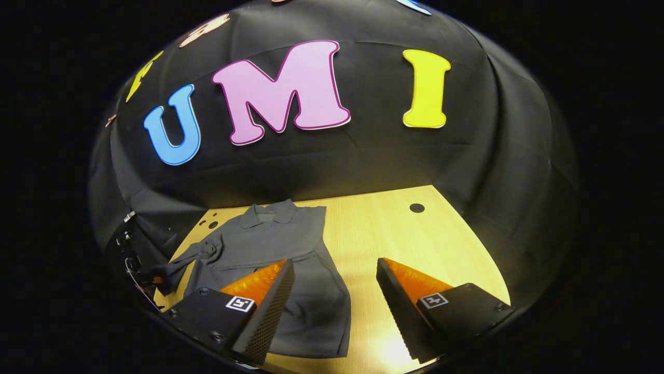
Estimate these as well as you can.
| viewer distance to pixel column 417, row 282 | 9.2 cm |
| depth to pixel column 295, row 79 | 28.3 cm |
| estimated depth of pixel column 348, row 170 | 50.3 cm |
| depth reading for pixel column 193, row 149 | 37.9 cm |
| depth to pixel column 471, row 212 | 53.7 cm |
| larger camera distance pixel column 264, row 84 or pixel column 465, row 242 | pixel column 465, row 242 |
